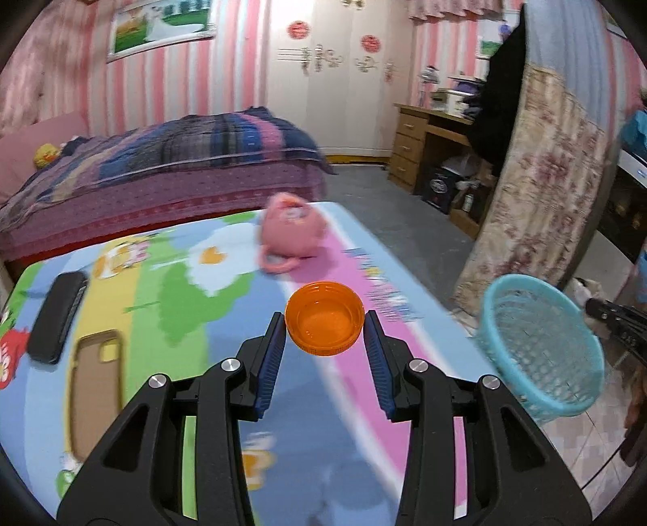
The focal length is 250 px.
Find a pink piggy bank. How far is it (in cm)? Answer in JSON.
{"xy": [293, 229], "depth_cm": 29.2}
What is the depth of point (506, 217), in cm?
61.3
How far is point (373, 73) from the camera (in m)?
2.020
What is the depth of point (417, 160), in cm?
181.2
